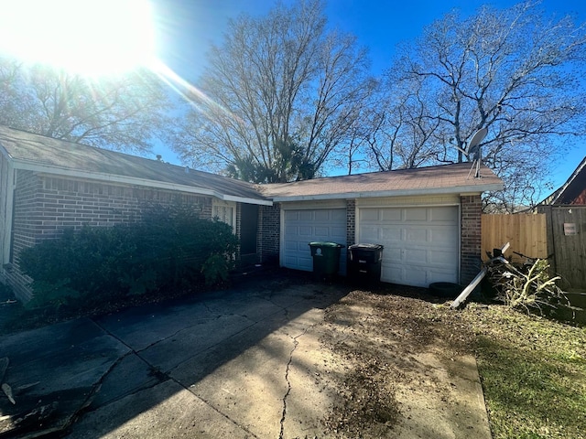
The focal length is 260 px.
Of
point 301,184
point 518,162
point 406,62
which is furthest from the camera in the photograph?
point 406,62

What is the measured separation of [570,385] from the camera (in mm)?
2578

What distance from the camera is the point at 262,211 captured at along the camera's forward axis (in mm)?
9852

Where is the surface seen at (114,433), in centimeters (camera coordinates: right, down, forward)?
(-141, 170, 203)

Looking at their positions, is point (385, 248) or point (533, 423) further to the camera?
point (385, 248)

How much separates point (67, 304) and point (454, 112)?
21.2 meters

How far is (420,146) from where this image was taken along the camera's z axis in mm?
18312

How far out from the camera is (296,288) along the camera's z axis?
21.4ft

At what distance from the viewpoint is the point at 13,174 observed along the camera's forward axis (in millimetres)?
5703

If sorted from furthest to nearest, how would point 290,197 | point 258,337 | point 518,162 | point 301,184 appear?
point 518,162
point 301,184
point 290,197
point 258,337

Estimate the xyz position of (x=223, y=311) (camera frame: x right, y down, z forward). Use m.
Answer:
(-1.31, 1.74, 4.84)

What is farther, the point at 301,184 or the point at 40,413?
the point at 301,184

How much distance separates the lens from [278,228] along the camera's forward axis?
9305 millimetres

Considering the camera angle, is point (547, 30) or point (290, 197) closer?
point (290, 197)

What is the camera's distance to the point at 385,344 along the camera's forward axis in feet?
11.6

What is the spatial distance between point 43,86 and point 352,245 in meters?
20.8

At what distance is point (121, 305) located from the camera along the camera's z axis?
506 cm

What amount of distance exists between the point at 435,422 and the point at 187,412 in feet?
7.00

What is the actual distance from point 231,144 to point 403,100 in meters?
13.0

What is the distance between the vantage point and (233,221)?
9.00 metres

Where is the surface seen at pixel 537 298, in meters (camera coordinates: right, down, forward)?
(4.42, 1.43, 4.61)

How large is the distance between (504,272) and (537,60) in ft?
48.0

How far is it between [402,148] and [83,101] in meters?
22.1
